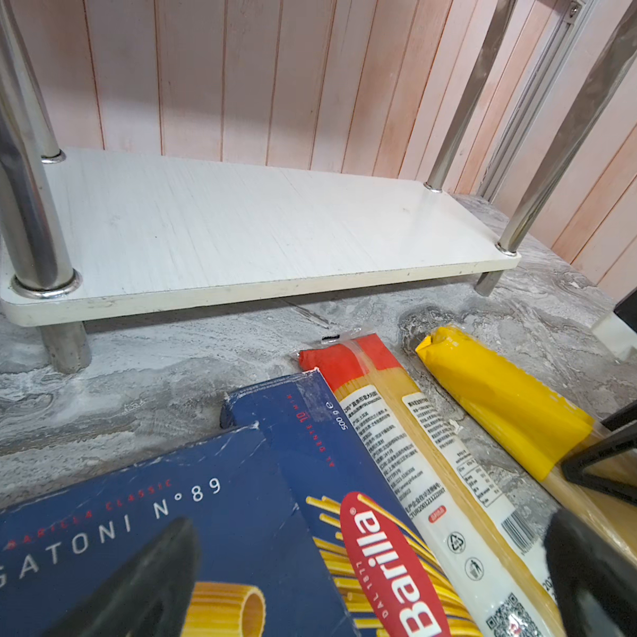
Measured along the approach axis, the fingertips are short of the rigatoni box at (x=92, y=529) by 2.8 cm.
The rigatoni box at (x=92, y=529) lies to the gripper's left.
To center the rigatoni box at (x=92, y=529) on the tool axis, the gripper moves 10.4 cm to the left and 3.6 cm down.
